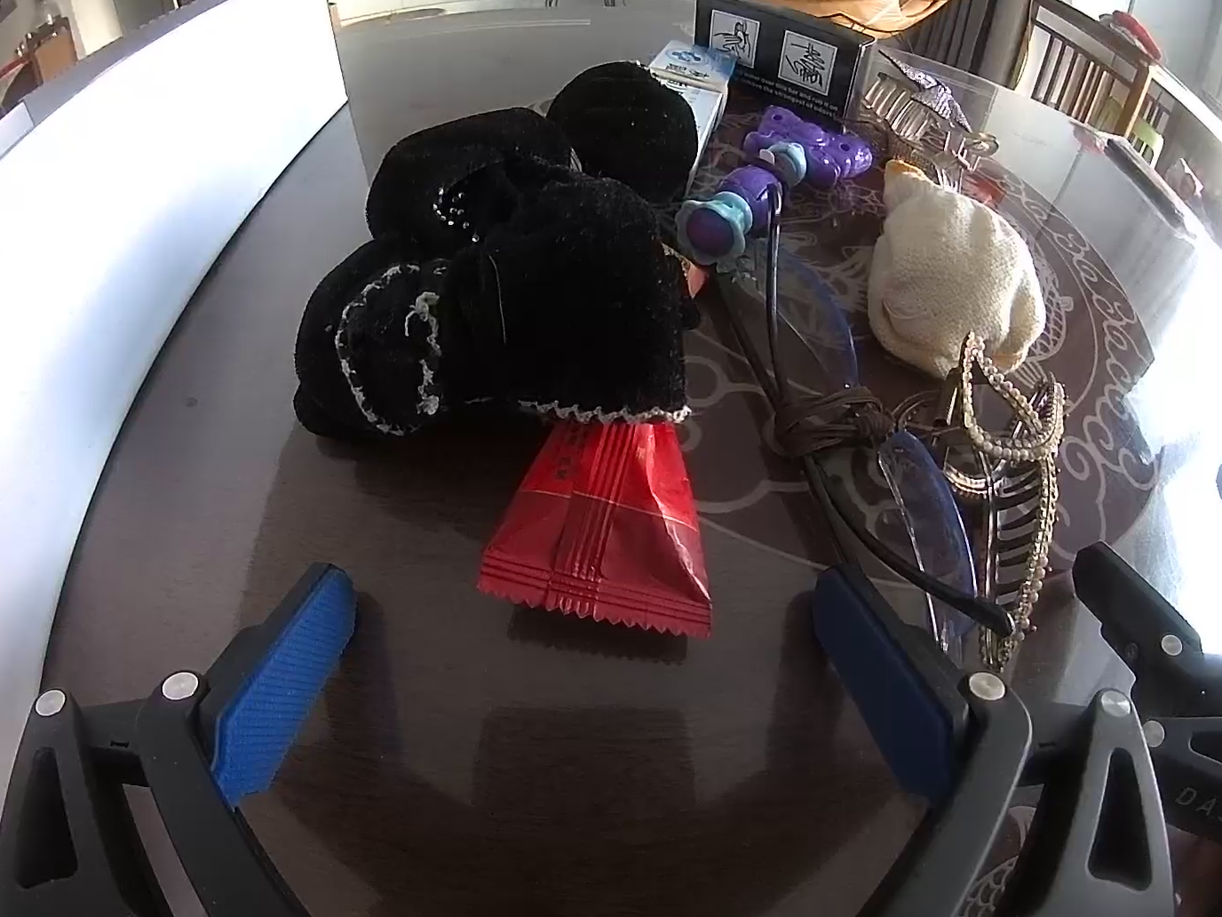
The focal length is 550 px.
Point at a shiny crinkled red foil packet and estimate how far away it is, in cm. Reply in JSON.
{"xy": [604, 533], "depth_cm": 9.4}
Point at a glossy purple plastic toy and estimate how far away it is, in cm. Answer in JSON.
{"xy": [842, 155], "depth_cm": 19.1}
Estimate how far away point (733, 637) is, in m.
0.102
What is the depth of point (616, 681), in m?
0.098
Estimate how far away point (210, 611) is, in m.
0.102
